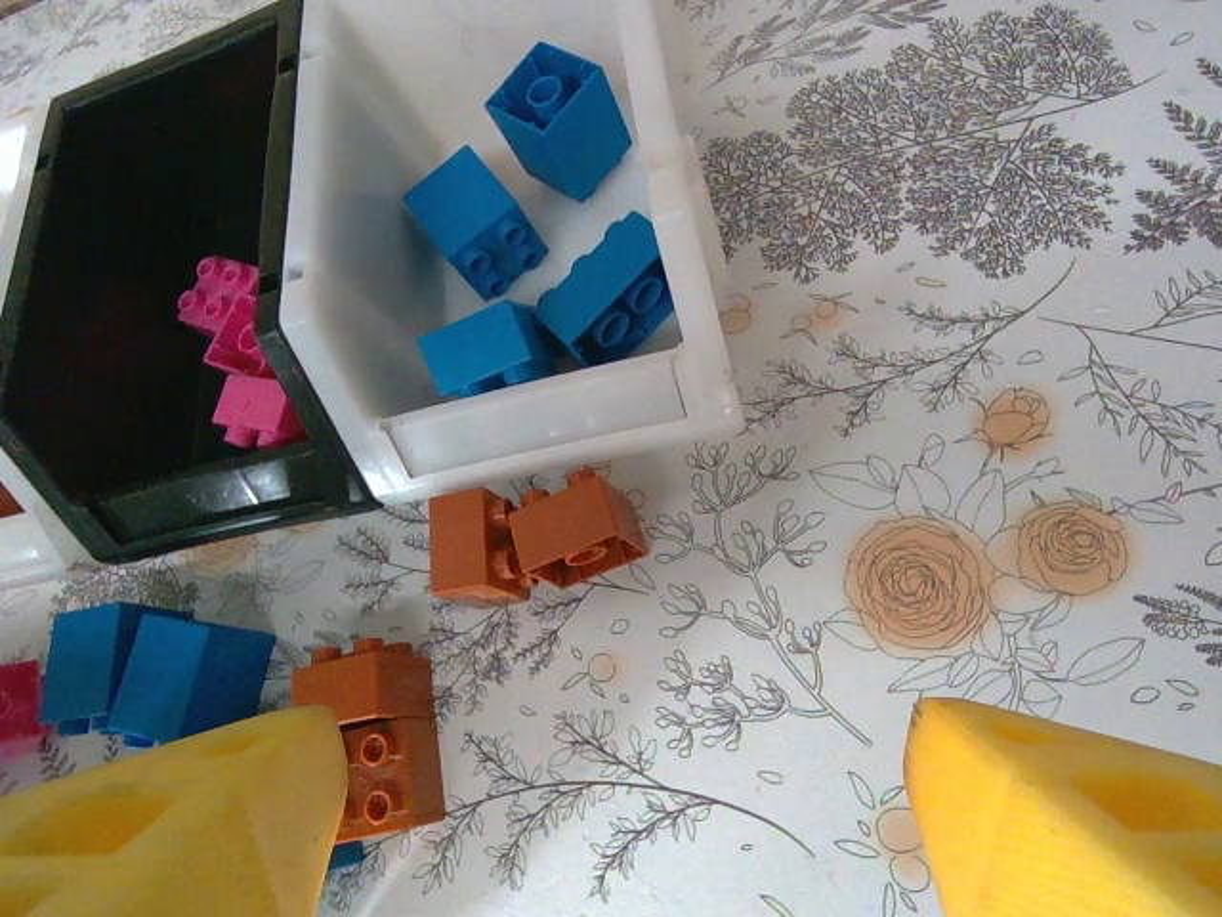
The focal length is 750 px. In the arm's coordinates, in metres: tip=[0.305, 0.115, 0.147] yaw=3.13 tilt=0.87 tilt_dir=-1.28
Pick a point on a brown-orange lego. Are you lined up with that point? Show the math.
Brown-orange lego: pixel (575, 533)
Going straight down, the gripper lands at: (778, 747)
Gap right in the image ≈ -0.048 m
Gap up in the image ≈ 0.058 m
Image right, in the arm's axes = (cos(yaw), sin(yaw)) = (cos(3.13), sin(3.13)) = (-1.000, 0.012)
Image up, in the arm's axes = (-sin(yaw), cos(yaw)) = (-0.012, -1.000)
Move = gap right * image right + gap up * image up = -0.048 * (-1.000, 0.012) + 0.058 * (-0.012, -1.000) = (0.047, -0.059) m
New position = tip + move = (0.305, 0.115) + (0.047, -0.059) = (0.352, 0.056) m
Length of the move = sqrt(0.047^2 + (-0.059)^2) = 0.075 m
Lined up (within 0.02 m)? 0.075 >= 0.02, so no
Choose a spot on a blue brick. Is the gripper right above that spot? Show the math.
Blue brick: pixel (558, 115)
Going straight down, the gripper lands at: (778, 747)
Gap right in the image ≈ -0.047 m
Gap up in the image ≈ 0.199 m
Image right, in the arm's axes = (cos(yaw), sin(yaw)) = (cos(3.13), sin(3.13)) = (-1.000, 0.012)
Image up, in the arm's axes = (-sin(yaw), cos(yaw)) = (-0.012, -1.000)
Move = gap right * image right + gap up * image up = -0.047 * (-1.000, 0.012) + 0.199 * (-0.012, -1.000) = (0.045, -0.200) m
New position = tip + move = (0.305, 0.115) + (0.045, -0.200) = (0.350, -0.085) m
Length of the move = sqrt(0.045^2 + (-0.200)^2) = 0.205 m
Lined up (within 0.02 m)? 0.205 >= 0.02, so no
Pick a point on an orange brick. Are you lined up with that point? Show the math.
Orange brick: pixel (375, 682)
Going straight down, the gripper lands at: (778, 747)
Gap right in the image ≈ -0.112 m
Gap up in the image ≈ 0.020 m
Image right, in the arm's axes = (cos(yaw), sin(yaw)) = (cos(3.13), sin(3.13)) = (-1.000, 0.012)
Image up, in the arm's axes = (-sin(yaw), cos(yaw)) = (-0.012, -1.000)
Move = gap right * image right + gap up * image up = -0.112 * (-1.000, 0.012) + 0.020 * (-0.012, -1.000) = (0.112, -0.021) m
New position = tip + move = (0.305, 0.115) + (0.112, -0.021) = (0.417, 0.094) m
Length of the move = sqrt(0.112^2 + (-0.021)^2) = 0.114 m
Lined up (within 0.02 m)? 0.114 >= 0.02, so no
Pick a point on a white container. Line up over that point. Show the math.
White container: pixel (396, 77)
Going straight down, the gripper lands at: (778, 747)
Gap right in the image ≈ -0.112 m
Gap up in the image ≈ 0.238 m
Image right, in the arm's axes = (cos(yaw), sin(yaw)) = (cos(3.13), sin(3.13)) = (-1.000, 0.012)
Image up, in the arm's axes = (-sin(yaw), cos(yaw)) = (-0.012, -1.000)
Move = gap right * image right + gap up * image up = -0.112 * (-1.000, 0.012) + 0.238 * (-0.012, -1.000) = (0.109, -0.239) m
New position = tip + move = (0.305, 0.115) + (0.109, -0.239) = (0.414, -0.124) m
Length of the move = sqrt(0.109^2 + (-0.239)^2) = 0.263 m
Already lined up (within 0.02 m)? 0.263 >= 0.02, so no
